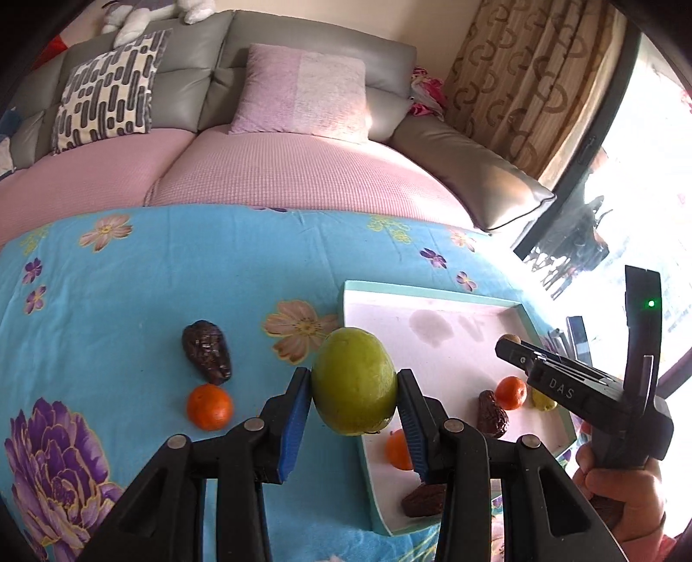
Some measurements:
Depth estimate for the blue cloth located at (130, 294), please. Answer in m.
around 0.205 metres
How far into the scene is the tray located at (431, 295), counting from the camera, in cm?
around 30.5 centimetres
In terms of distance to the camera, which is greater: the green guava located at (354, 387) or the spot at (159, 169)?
the spot at (159, 169)
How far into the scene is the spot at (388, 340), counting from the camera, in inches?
around 10.6 inches
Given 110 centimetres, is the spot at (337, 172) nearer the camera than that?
yep
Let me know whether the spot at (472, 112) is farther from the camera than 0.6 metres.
yep
